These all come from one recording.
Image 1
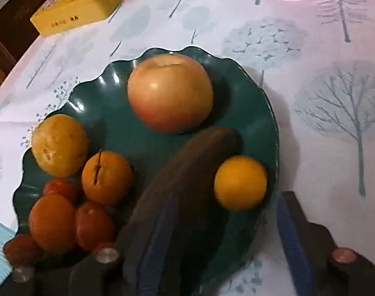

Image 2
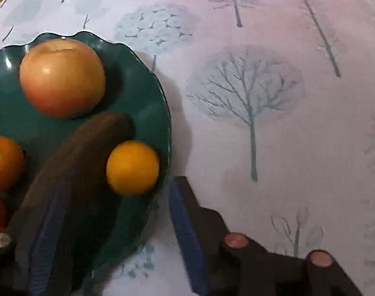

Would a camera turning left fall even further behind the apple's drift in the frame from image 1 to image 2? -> no
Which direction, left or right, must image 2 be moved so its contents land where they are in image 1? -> right
